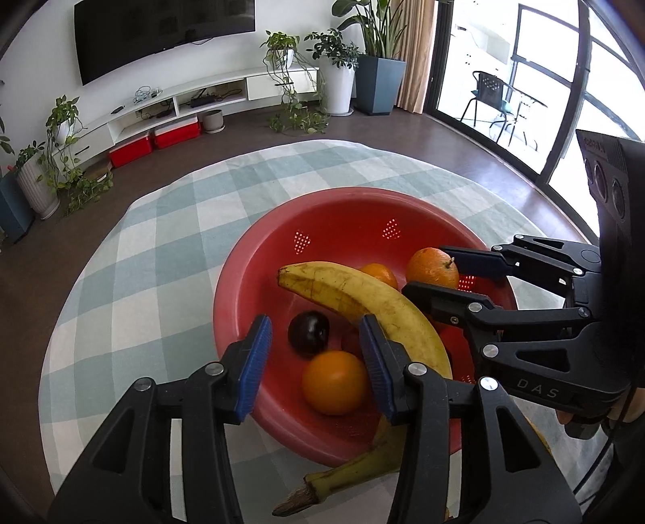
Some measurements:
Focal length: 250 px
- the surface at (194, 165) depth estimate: 1.277 metres.
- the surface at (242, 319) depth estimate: 0.131 metres.
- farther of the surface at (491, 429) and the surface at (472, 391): The surface at (472, 391).
